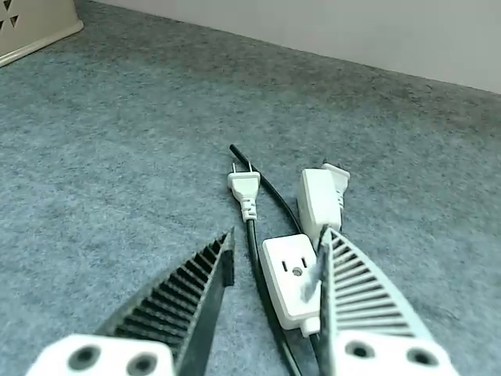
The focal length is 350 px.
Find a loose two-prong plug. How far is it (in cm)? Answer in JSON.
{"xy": [244, 188], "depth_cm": 23.9}
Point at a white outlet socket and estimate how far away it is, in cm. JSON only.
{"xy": [290, 278], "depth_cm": 18.3}
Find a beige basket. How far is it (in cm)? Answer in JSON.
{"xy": [31, 27], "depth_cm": 35.4}
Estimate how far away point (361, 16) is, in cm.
37.8
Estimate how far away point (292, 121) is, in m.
0.318
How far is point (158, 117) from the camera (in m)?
0.301
